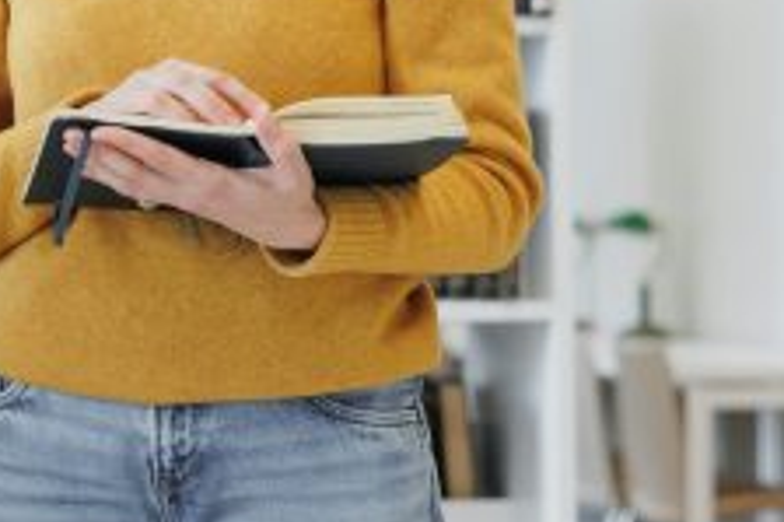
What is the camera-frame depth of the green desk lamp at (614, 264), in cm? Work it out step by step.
Edges: (618, 209), (621, 336)
Real span across the view ≈ 33.2 cm
Span in pixels = √((621 − 618)² + (336 − 209)²) = 127 px
Focal length ≈ 2310 px
Depth = focal length × real span / span in pixels = 2310 × 33.2 / 127 = 603.9 cm
